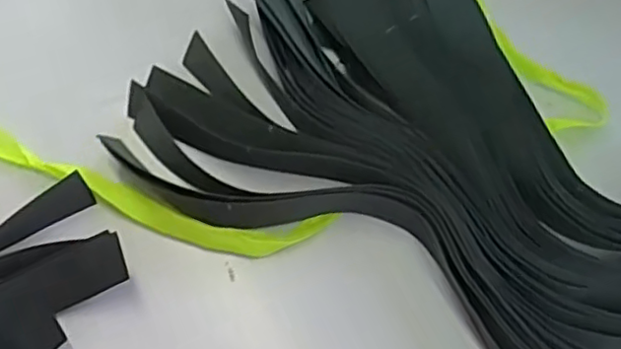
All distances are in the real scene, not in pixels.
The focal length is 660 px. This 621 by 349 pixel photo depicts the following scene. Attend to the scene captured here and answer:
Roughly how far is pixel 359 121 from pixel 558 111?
186 mm

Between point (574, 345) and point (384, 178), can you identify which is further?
point (384, 178)

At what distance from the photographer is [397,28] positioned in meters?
0.545

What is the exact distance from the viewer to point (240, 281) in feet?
1.693

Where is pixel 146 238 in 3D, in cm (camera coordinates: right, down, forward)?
(-13.2, 5.1, 52.4)

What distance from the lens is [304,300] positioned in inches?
19.88

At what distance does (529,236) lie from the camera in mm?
499

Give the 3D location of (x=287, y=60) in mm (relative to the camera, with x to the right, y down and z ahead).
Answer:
(-20, -97, 564)

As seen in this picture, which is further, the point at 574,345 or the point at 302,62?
the point at 302,62

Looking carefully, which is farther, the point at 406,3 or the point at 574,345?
the point at 406,3

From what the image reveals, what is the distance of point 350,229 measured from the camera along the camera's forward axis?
1.688 feet

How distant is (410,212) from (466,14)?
175 mm

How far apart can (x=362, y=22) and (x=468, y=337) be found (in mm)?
271

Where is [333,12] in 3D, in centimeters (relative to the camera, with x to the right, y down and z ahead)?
(2.0, -14.4, 59.4)

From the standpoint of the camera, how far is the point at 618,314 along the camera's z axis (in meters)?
0.474

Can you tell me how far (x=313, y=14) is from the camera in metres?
0.618

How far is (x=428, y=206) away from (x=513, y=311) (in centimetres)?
9.6

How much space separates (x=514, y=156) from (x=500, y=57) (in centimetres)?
9.8

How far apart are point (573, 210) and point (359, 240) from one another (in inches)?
6.31

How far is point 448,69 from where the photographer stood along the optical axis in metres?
0.529

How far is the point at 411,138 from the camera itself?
1.730ft
